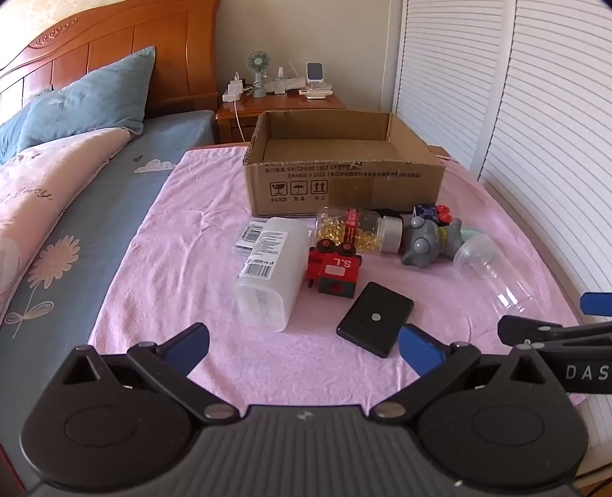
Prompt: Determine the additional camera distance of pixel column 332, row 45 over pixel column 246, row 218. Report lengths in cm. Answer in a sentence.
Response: Depth difference is 74.1 cm.

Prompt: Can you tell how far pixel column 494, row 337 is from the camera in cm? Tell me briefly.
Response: Roughly 23.1 cm.

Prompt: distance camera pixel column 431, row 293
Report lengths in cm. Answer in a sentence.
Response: Pixel column 431, row 293 sits about 27.6 cm away.

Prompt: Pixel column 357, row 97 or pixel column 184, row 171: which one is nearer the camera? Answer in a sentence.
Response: Pixel column 184, row 171 is nearer the lens.

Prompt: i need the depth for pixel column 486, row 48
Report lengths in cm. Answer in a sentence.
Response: Its depth is about 54.1 cm.

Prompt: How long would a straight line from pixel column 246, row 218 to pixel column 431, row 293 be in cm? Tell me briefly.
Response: About 23.8 cm, straight-line.

